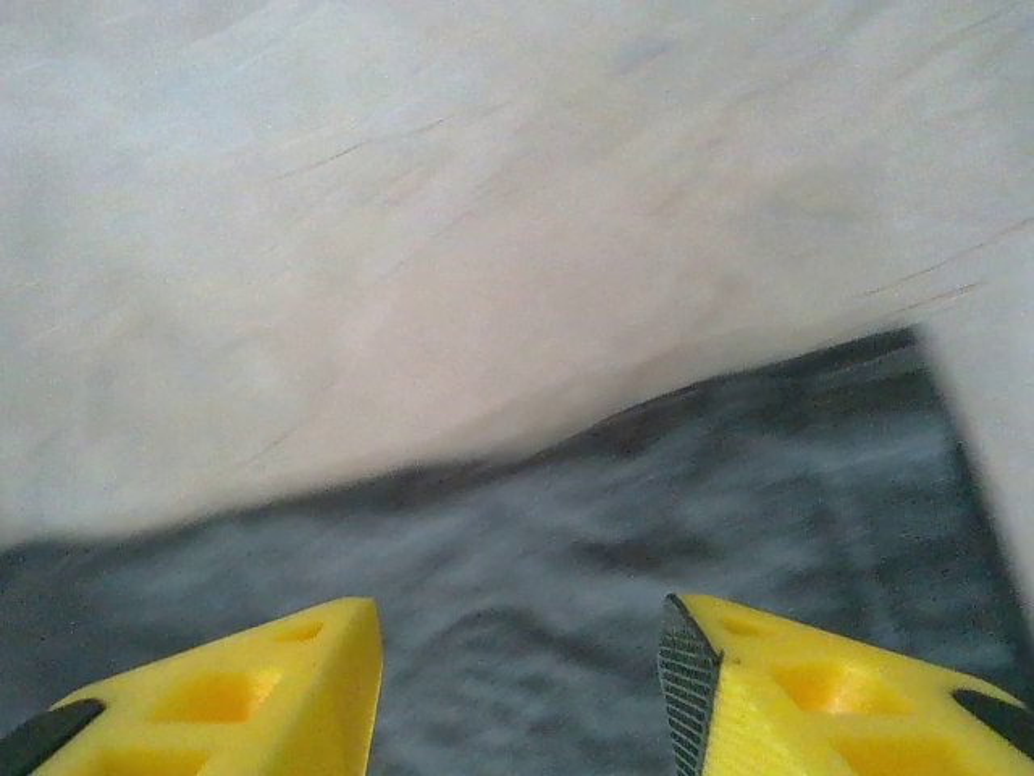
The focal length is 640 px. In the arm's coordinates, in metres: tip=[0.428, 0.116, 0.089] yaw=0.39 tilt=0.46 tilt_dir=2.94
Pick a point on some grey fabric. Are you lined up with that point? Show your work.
Grey fabric: at (647, 518)
Where the gripper would land: (631, 471)
Offset right in the picture ~ 0.005 m
Offset up in the picture ~ -0.013 m
Picture right, in the arm's axes = (cos(yaw), sin(yaw)) = (cos(0.39), sin(0.39)) = (0.925, 0.380)
Picture up, in the arm's axes = (-sin(yaw), cos(yaw)) = (-0.380, 0.925)
Move = offset right * picture right + offset up * picture up = 0.005 * (0.925, 0.380) + (-0.013) * (-0.380, 0.925) = (0.010, -0.010) m
Target = tip + move = (0.428, 0.116) + (0.010, -0.010) = (0.438, 0.106) m
Length of the move = sqrt(0.010**2 + (-0.010)**2) = 0.014 m
Lined up (within 0.02 m)? 0.014 < 0.02, so yes
